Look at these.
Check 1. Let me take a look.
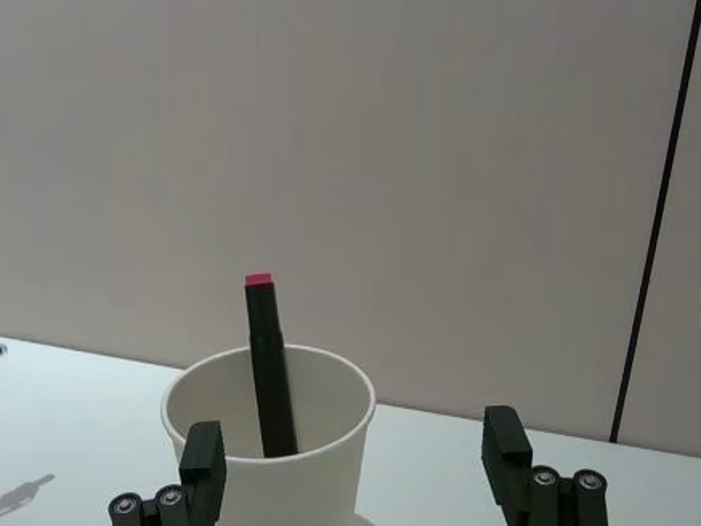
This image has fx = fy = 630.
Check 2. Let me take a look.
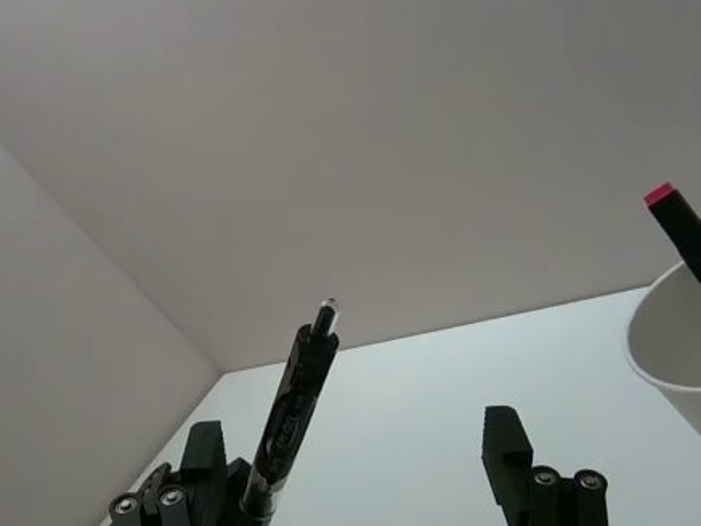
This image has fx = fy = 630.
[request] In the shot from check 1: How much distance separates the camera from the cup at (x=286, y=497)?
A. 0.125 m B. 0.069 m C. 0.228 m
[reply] C
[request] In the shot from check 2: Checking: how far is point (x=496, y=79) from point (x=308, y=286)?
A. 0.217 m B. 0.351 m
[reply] B
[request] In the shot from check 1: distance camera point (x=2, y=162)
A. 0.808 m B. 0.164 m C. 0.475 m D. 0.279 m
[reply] C
